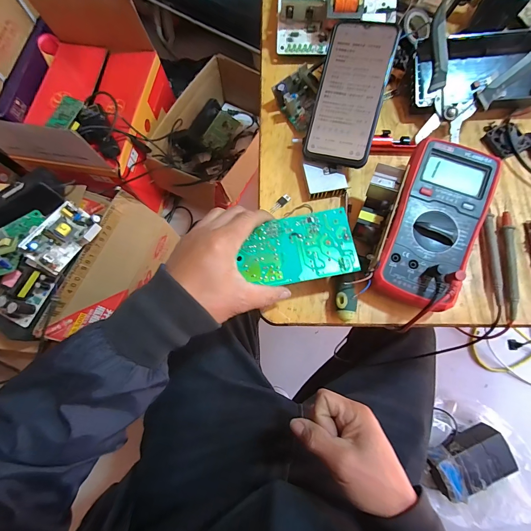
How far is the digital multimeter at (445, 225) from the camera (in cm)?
32.8
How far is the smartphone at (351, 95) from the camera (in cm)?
35.5
